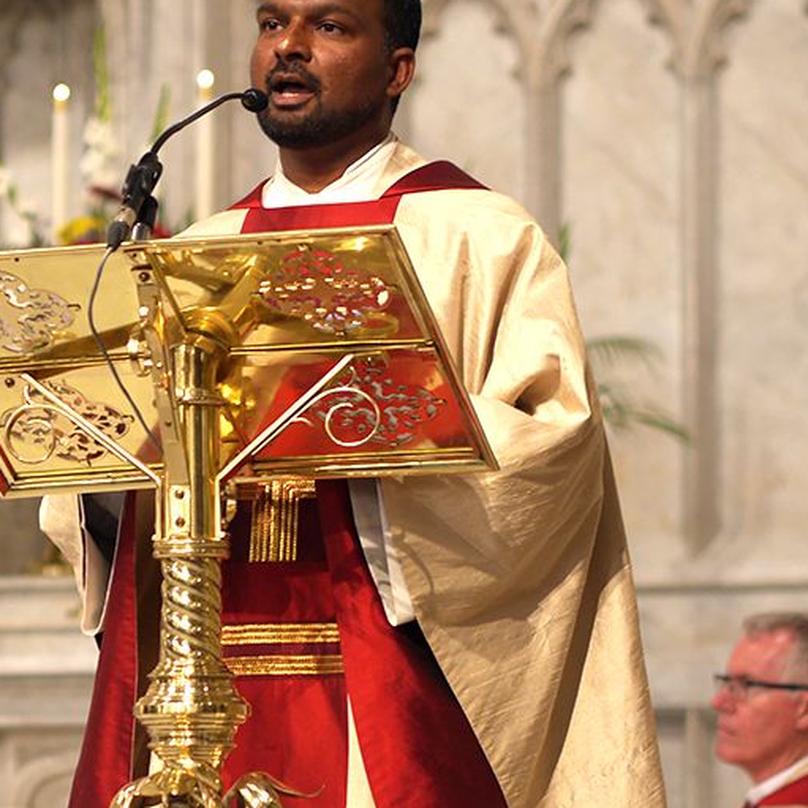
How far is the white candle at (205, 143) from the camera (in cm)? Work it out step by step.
Edges: (204, 67), (203, 218)
True span ≈ 38.8 cm
Span in pixels = √((204 − 203)² + (218 − 67)²) = 151 px
Focal length ≈ 6000 px
Distance = focal length × true span / span in pixels = 6000 × 38.8 / 151 = 1541.7 cm
